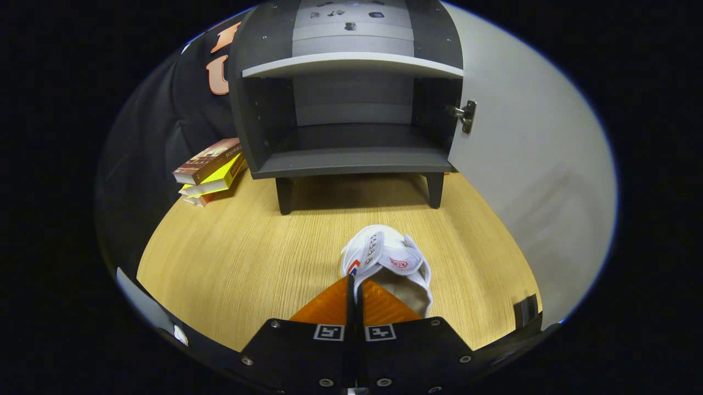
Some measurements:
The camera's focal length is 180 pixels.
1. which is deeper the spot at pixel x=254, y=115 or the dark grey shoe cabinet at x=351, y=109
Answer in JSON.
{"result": "dark grey shoe cabinet at x=351, y=109"}
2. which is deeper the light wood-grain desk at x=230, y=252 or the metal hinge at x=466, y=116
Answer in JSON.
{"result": "light wood-grain desk"}
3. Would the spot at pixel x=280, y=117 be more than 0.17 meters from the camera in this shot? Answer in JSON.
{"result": true}
